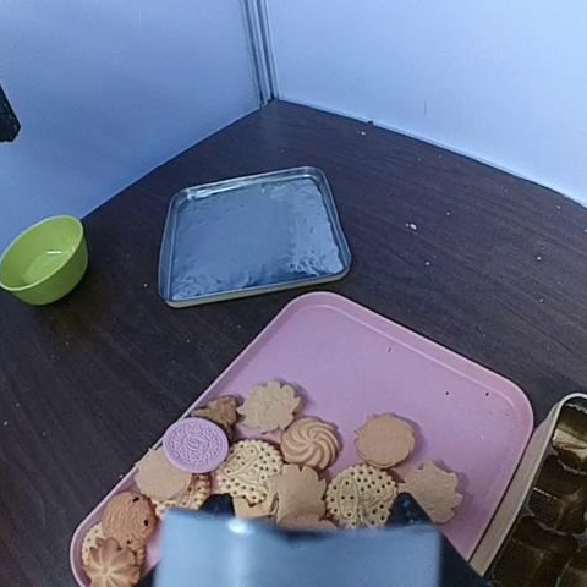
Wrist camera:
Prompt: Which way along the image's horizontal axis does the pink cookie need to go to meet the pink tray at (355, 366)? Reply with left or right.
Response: right

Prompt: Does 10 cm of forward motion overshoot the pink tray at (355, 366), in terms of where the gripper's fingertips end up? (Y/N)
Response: N

